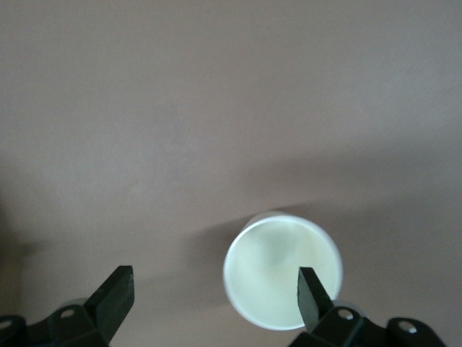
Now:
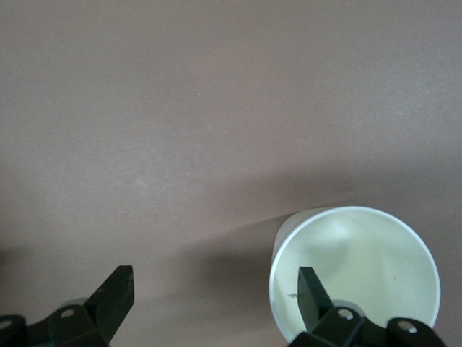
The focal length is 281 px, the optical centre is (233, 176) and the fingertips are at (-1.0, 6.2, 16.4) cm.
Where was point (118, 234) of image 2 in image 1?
[119, 230]
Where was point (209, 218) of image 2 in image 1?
[191, 217]
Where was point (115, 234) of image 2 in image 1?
[117, 230]
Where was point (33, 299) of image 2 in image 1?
[53, 281]
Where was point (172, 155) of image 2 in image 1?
[160, 167]
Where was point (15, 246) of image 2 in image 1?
[38, 240]
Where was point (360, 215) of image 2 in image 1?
[297, 222]
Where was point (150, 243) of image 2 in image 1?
[145, 237]
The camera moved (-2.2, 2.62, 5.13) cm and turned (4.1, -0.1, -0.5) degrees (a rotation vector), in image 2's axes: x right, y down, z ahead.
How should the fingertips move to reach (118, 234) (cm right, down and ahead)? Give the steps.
Same point in image 1: (119, 230)
Lens distortion: small
With the camera's turn undone = (119, 230) rotated by (-4.1, 0.1, 0.5) degrees = (117, 250)
Shift in y = 250 - 234 = 16 px
Pixels from centre = 250 - 176 = 74 px
Depth = (focal length * move down - pixels from centre * move ahead) / shift = (281 * 2.62 - 74 * 5.13) / 16 = (736.22 - 379.62) / 16 = 356.6 / 16 = 22.3 cm
Right of the camera = (x - centre x) * depth / focal length = (118 - 233) * 22.3 / 281 = -9.1 cm
Down from the camera = (y - centre y) * depth / focal length = (234 - 176) * 22.3 / 281 = 4.6 cm
From the fingertips = (right, down, depth) - fingertips = (-9.1, 4.6, 22.3) - (-1.0, 6.2, 16.4) = (-8.1, -1.6, 5.9) cm
Would closing now pinch that exact spot? no
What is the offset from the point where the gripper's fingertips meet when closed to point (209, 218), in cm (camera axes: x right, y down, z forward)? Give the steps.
Same point in image 1: (191, 217)
Lens distortion: small
With the camera's turn undone = (191, 217) rotated by (-4.1, 0.1, 0.5) degrees = (191, 237)
Shift in y = 237 - 218 = 19 px
Pixels from centre = 237 - 176 = 61 px
Depth = (focal length * move down - pixels from centre * move ahead) / shift = (281 * 2.62 - 61 * 5.13) / 19 = (736.22 - 312.93) / 19 = 423.29 / 19 = 22.3 cm
Right of the camera = (x - centre x) * depth / focal length = (209 - 233) * 22.3 / 281 = -1.9 cm
Down from the camera = (y - centre y) * depth / focal length = (218 - 176) * 22.3 / 281 = 3.3 cm
From the fingertips = (right, down, depth) - fingertips = (-1.9, 3.3, 22.3) - (-1.0, 6.2, 16.4) = (-0.9, -2.9, 5.9) cm
Would closing now pinch that exact spot? no
